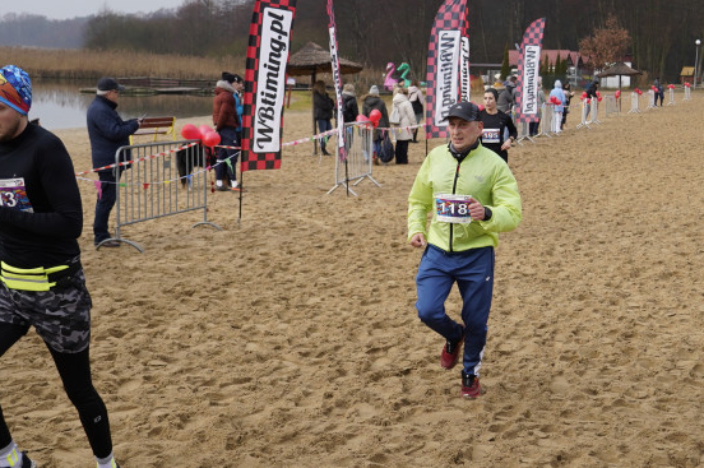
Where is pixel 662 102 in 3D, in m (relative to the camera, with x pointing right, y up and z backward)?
(17.84, 7.53, -45.35)

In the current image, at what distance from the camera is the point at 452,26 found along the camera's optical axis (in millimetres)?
14895

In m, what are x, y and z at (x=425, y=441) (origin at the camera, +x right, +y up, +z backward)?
(0.42, -1.16, -4.63)

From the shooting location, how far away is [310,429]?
482cm

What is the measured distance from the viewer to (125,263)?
28.8ft

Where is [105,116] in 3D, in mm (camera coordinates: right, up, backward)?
(-2728, 1313, -9148)

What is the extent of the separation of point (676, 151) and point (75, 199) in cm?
1828

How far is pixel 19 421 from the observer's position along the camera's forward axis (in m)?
4.86

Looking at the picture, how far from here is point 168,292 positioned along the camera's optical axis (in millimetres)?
7686

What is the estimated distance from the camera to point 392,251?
9.28 metres

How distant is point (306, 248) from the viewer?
9.47 m

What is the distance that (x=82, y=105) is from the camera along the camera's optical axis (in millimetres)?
41780

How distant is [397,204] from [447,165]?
7.31m

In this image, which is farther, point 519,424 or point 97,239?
point 97,239

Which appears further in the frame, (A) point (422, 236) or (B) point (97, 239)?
(B) point (97, 239)

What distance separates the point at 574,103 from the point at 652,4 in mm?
34351

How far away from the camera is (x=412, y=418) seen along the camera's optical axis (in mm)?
4936

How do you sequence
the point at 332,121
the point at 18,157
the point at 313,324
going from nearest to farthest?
the point at 18,157 < the point at 313,324 < the point at 332,121

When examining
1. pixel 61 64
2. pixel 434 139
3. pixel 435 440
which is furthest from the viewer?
pixel 61 64

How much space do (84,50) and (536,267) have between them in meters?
61.1

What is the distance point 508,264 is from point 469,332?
3.69 meters

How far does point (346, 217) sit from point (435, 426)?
659 cm
